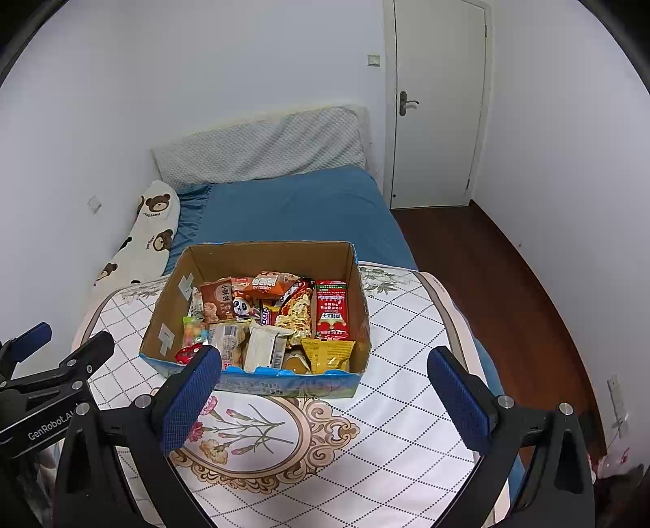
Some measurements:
Q: Distance from camera: which is greater, the point at (445, 469) or the point at (502, 130)? Answer in JSON.
A: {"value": "point at (502, 130)"}
Q: distance from camera to the point at (299, 482) (inches)? Answer in JSON.
A: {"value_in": 10.8}
Q: closest to cam between the point at (216, 137) and the point at (118, 286)? Answer in JSON.
A: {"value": "point at (118, 286)"}
Q: Pick the nearer of the point at (156, 201) and the point at (311, 246). Answer in JSON.
A: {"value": "point at (311, 246)"}
Q: I'm wondering how far the point at (156, 201) is from the point at (445, 469). I need it in inches. Answer in JSON.
A: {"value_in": 64.2}
